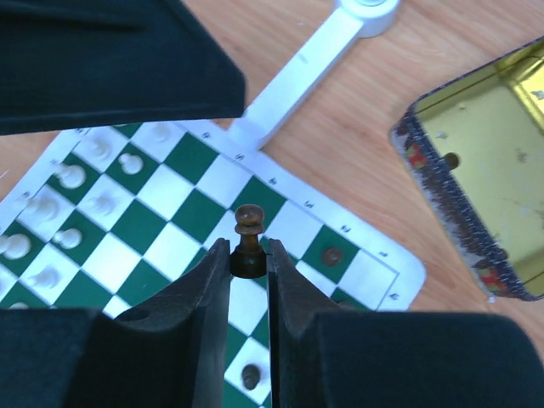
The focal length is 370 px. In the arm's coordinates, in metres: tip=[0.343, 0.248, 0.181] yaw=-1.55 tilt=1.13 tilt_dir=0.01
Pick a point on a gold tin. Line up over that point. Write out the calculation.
Gold tin: at (512, 140)
Going straight down, the gripper lands at: (249, 249)
Gap right in the picture ≈ 0.230 m
Gap up in the picture ≈ 0.116 m
Picture right, in the arm's axes = (cos(yaw), sin(yaw)) = (cos(-1.55), sin(-1.55)) = (0.021, -1.000)
Picture up, in the arm's axes = (-sin(yaw), cos(yaw)) = (1.000, 0.021)
Move = gap right × picture right + gap up × picture up = 0.230 × (0.021, -1.000) + 0.116 × (1.000, 0.021) = (0.121, -0.228) m
New position = tip + move = (0.343, 0.248) + (0.121, -0.228) = (0.464, 0.020) m
Distance to move = √(0.121² + (-0.228)²) = 0.258 m
Lined up already (within 0.02 m)? 0.258 ≥ 0.02, so no
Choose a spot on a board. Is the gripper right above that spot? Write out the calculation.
Board: at (201, 176)
Going straight down, the gripper lands at: (249, 249)
Gap right in the picture ≈ -0.047 m
Gap up in the picture ≈ 0.084 m
Picture right, in the arm's axes = (cos(yaw), sin(yaw)) = (cos(-1.55), sin(-1.55)) = (0.021, -1.000)
Picture up, in the arm's axes = (-sin(yaw), cos(yaw)) = (1.000, 0.021)
Move = gap right × picture right + gap up × picture up = -0.047 × (0.021, -1.000) + 0.084 × (1.000, 0.021) = (0.083, 0.049) m
New position = tip + move = (0.343, 0.248) + (0.083, 0.049) = (0.426, 0.297) m
Distance to move = √(0.083² + 0.049²) = 0.096 m
Lined up (within 0.02 m)? 0.096 ≥ 0.02, so no
